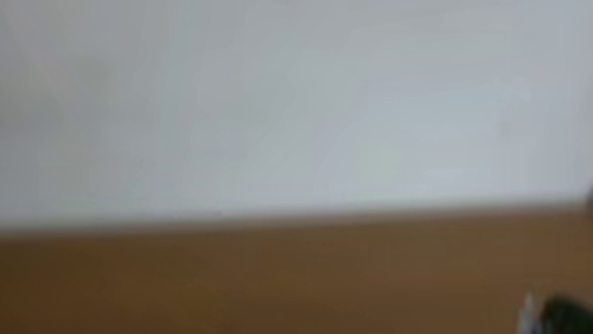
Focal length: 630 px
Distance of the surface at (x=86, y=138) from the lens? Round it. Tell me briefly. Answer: The surface at (x=86, y=138) has a depth from the camera of 65 cm.
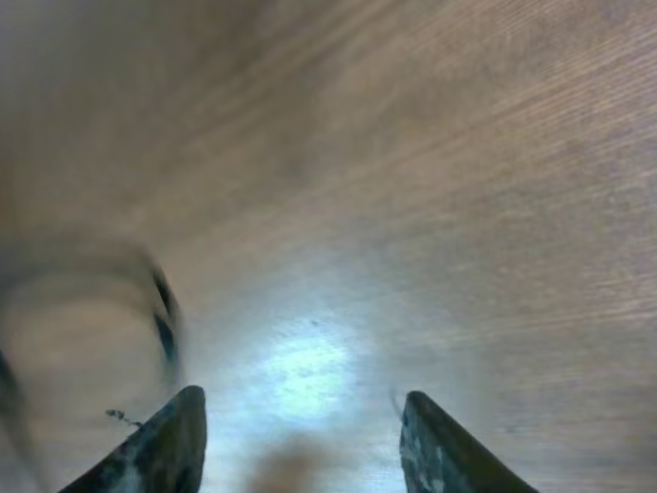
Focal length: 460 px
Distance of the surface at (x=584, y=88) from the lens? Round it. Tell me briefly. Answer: The surface at (x=584, y=88) has a depth from the camera of 19 cm.
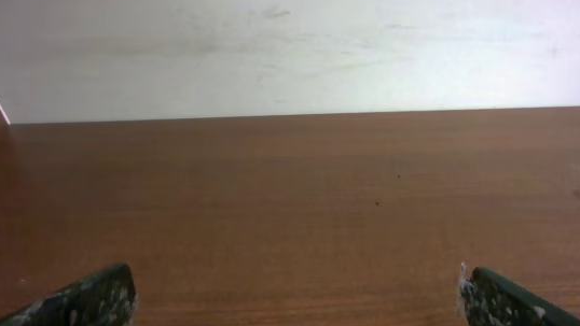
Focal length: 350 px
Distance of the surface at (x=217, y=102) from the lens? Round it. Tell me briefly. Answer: The surface at (x=217, y=102) has a depth from the camera of 63 cm.
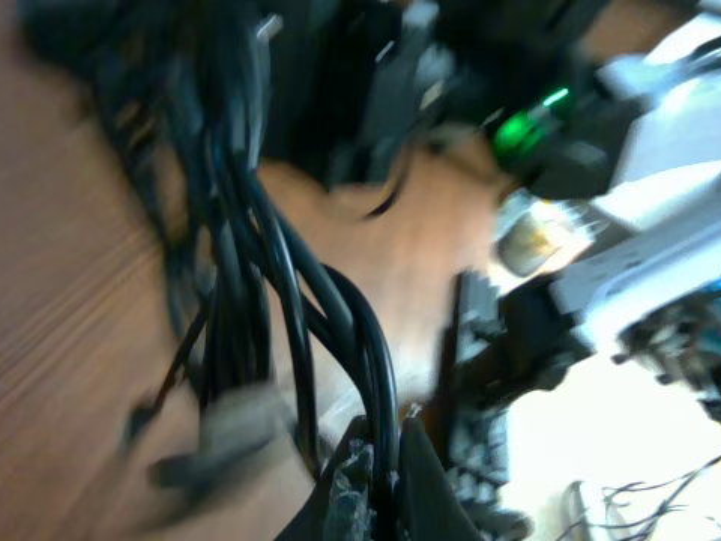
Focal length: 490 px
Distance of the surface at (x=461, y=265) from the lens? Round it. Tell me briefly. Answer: The surface at (x=461, y=265) has a depth from the camera of 70 cm.
